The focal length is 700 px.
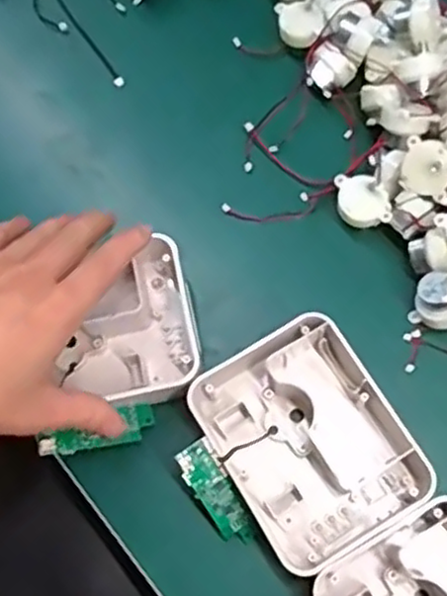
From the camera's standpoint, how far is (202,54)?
53.0cm

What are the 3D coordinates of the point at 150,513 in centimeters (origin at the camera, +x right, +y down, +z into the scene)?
(-4.7, 13.9, 44.2)

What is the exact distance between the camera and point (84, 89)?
532mm

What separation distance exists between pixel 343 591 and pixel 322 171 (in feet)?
0.911

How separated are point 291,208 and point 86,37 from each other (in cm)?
21.1

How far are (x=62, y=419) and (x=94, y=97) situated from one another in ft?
0.870

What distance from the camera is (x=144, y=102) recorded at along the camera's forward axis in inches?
20.58

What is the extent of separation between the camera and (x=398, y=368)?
0.440 meters

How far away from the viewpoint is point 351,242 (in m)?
0.470

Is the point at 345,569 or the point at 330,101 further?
the point at 330,101

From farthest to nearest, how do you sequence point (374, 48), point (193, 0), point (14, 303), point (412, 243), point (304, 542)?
point (193, 0), point (374, 48), point (412, 243), point (304, 542), point (14, 303)

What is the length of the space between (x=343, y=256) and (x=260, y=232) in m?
0.060

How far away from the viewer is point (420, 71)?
0.451 m

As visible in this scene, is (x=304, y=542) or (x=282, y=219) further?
(x=282, y=219)

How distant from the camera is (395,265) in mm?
462

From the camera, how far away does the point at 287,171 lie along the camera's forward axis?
0.491m

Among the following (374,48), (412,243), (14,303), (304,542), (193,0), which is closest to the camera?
(14,303)

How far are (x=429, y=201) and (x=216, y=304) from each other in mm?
153

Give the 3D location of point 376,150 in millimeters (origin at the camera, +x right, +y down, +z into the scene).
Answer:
(101, -97, 463)

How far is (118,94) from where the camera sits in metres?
0.528

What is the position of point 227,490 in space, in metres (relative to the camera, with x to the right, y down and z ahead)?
(0.003, 0.112, 0.399)

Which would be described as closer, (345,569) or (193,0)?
(345,569)

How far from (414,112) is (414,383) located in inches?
6.74
